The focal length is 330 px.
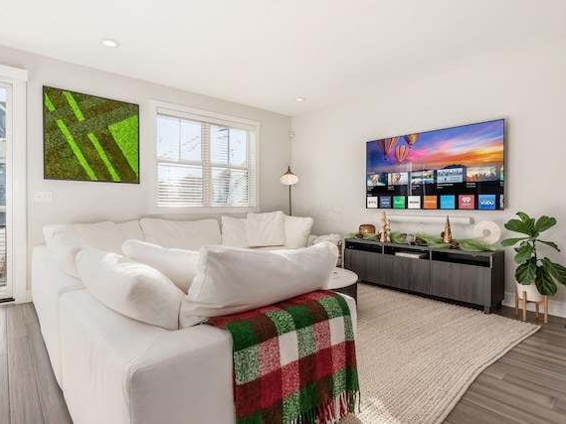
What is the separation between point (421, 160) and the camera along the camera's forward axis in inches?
151

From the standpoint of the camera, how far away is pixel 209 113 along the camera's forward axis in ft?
15.0

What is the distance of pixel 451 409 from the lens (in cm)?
160

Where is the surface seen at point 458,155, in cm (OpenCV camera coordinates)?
(189, -61, 353)

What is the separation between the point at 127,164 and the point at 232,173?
151 centimetres

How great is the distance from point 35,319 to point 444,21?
4272 millimetres

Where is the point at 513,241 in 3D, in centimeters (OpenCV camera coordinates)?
(202, 26, 288)

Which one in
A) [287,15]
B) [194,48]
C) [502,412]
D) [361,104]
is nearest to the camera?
[502,412]

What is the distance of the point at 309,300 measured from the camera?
1.31 metres

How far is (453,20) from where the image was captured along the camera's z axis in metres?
2.66

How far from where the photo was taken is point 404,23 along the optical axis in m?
2.71

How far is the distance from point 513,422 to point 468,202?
7.91ft

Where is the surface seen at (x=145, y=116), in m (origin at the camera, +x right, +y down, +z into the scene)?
(-1.70, -1.18, 4.03)

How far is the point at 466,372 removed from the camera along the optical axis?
1.94m

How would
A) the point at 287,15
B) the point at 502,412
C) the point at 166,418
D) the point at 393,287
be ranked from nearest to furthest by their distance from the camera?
the point at 166,418
the point at 502,412
the point at 287,15
the point at 393,287

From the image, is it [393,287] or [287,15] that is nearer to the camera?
[287,15]

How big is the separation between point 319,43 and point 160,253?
257 centimetres

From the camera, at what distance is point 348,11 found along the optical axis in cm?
255

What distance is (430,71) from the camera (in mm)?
3697

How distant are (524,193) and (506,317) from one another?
1.19 m

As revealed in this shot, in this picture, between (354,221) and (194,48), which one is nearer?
(194,48)

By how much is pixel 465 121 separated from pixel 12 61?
467 cm

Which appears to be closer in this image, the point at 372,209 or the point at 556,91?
the point at 556,91
